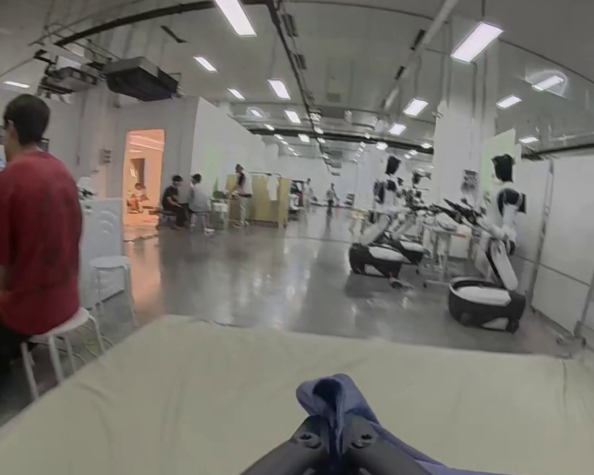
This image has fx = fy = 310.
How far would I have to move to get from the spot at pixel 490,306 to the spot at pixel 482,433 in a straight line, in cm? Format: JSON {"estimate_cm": 214.5}
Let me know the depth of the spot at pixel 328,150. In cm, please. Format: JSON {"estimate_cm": 788.8}
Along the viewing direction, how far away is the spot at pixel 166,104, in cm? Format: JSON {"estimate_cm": 683.4}
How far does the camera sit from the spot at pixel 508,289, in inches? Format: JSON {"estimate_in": 93.1}
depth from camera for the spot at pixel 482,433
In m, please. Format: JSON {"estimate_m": 0.523}
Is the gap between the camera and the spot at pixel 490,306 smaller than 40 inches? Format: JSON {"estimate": false}
